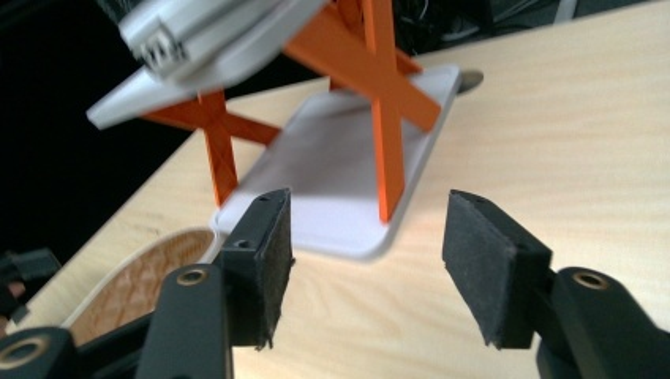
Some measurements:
I need the depth offset of the spot at (267, 119) relative to the spot at (617, 199), please. (Unit: mm) 352 mm
What's the camera's distance to the spot at (337, 267) (mm)? 278 mm
The spot at (430, 285) from the spot at (606, 52), distance (mm)? 258 mm
How far from the camera would you say the spot at (454, 97) is (mm)? 357 mm
How far does the camera sit from the spot at (430, 285) (mm)? 228 mm
